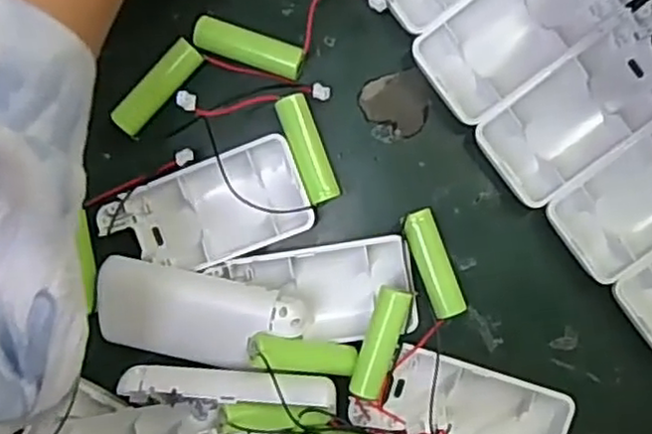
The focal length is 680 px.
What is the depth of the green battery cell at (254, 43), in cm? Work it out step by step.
Edge pixels: (193, 29), (300, 64)
Physical span ≈ 5.1 cm
Span in pixels = √((300 - 193)² + (64 - 29)²) = 113 px
Distance from the camera = focal length · physical span / span in pixels = 680 · 5.1 / 113 = 30.7 cm
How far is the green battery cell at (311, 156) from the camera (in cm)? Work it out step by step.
Edge pixels: (287, 95), (327, 201)
Physical span ≈ 5.1 cm
Span in pixels = √((327 - 287)² + (201 - 95)²) = 113 px
Distance from the camera = focal length · physical span / span in pixels = 680 · 5.1 / 113 = 30.7 cm
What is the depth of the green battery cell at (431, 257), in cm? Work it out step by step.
Edge pixels: (413, 211), (453, 318)
Physical span ≈ 5.2 cm
Span in pixels = √((453 - 413)² + (318 - 211)²) = 114 px
Distance from the camera = focal length · physical span / span in pixels = 680 · 5.2 / 114 = 31.0 cm
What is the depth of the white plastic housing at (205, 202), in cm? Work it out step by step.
Edge pixels: (98, 235), (294, 158)
Physical span ≈ 9.7 cm
Span in pixels = √((294 - 98)² + (235 - 158)²) = 211 px
Distance from the camera = focal length · physical span / span in pixels = 680 · 9.7 / 211 = 31.3 cm
